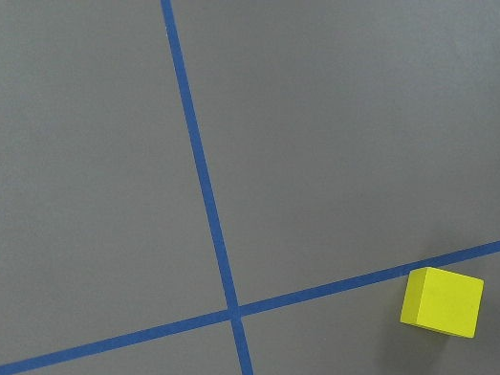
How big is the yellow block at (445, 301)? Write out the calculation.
Actual size ≈ 6.1 cm
Edge pixels: (406, 293), (478, 308)
Apparent size = √((478 − 406)² + (308 − 293)²) = 74 px
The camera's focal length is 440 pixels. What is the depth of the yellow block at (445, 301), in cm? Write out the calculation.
Distance = focal length × actual size / apparent size = 440 × 6.1 / 74 = 36.3 cm
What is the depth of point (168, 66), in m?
0.440
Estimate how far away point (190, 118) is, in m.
0.433
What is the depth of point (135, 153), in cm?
42.6
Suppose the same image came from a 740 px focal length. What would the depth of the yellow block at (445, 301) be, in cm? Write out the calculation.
Distance = focal length × actual size / apparent size = 740 × 6.1 / 74 = 61.0 cm
